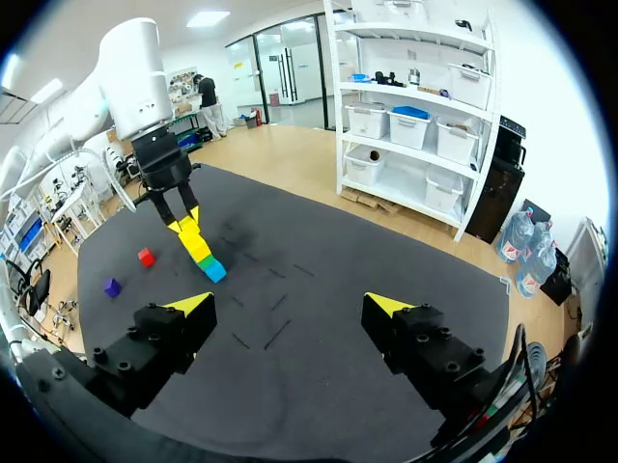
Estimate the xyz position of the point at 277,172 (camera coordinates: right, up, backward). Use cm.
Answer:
(-21.0, 60.3, -227.9)

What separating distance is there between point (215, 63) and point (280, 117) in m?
2.144

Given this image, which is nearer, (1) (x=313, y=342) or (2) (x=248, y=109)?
(1) (x=313, y=342)

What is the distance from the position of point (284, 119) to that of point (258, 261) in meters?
4.163

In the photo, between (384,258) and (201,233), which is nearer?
(384,258)

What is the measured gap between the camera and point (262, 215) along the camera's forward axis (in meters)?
0.483

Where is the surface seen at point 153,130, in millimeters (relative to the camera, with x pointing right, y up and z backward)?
(-208, 137, -220)

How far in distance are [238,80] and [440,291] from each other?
17.152 feet

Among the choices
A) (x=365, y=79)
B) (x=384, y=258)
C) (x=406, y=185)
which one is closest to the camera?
(x=384, y=258)

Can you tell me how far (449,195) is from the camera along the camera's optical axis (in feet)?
3.679

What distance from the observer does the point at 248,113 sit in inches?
168.03

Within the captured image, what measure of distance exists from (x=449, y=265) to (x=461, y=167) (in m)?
1.056

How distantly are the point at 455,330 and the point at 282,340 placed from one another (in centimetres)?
27.5

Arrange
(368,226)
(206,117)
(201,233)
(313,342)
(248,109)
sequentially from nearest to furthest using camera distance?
(313,342) → (368,226) → (201,233) → (206,117) → (248,109)

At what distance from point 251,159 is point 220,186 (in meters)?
2.221

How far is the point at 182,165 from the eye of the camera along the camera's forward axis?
0.241 meters

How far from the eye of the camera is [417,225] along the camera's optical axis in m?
1.364

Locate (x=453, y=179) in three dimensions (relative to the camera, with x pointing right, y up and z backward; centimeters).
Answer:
(118.3, 33.9, -117.3)

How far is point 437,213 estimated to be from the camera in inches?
48.38

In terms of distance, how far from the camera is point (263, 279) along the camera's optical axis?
346mm

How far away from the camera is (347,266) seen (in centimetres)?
34.9

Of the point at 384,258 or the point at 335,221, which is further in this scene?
the point at 335,221

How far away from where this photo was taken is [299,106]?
3.458m
